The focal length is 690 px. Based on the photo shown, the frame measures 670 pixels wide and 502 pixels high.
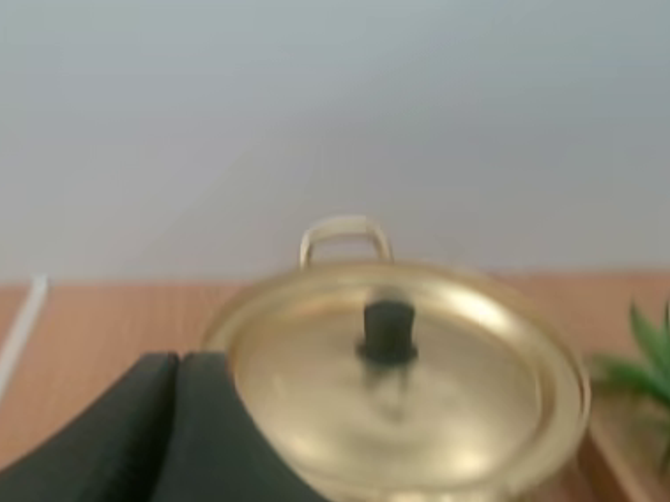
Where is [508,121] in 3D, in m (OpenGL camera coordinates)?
(0.117, 0.089, -0.478)

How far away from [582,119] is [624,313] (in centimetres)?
13.7

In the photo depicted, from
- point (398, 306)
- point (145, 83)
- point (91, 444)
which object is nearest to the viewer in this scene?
point (91, 444)

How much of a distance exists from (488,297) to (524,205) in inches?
6.80

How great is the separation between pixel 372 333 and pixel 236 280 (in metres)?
0.231

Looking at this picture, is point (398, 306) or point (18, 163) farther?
point (18, 163)

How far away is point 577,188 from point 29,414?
1.294 ft

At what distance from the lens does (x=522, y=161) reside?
0.495m

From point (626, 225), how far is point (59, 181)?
0.412 m

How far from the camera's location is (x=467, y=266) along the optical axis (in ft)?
1.745

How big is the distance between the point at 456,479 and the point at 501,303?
0.124 metres

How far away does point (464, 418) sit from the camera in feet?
0.917

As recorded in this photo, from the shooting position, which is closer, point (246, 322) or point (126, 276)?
point (246, 322)

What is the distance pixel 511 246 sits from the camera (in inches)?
20.75

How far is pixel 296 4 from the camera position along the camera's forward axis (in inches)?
16.63

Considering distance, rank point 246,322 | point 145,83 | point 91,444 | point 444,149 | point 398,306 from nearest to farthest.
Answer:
point 91,444, point 398,306, point 246,322, point 145,83, point 444,149

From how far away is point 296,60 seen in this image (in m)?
0.439

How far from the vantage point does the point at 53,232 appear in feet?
1.567

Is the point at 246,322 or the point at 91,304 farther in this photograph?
the point at 91,304

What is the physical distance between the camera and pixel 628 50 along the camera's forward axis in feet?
1.522

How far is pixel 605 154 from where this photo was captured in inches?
19.65

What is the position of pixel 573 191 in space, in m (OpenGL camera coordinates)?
(0.170, 0.043, -0.511)

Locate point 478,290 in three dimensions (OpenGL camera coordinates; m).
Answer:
(0.073, -0.020, -0.364)
